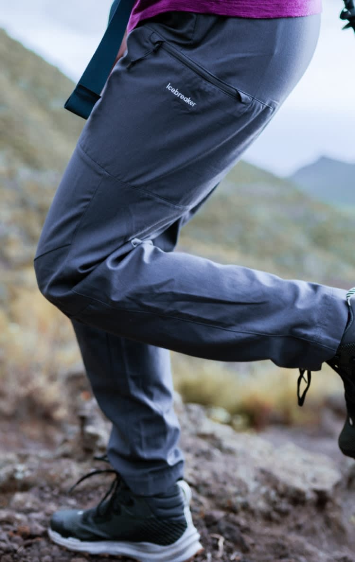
| the hiking trousers camera depth | 1.55 meters |
| max dimension of the pocket zipper | 0.18 meters |
| camera depth of the pocket zipper | 1.47 meters |
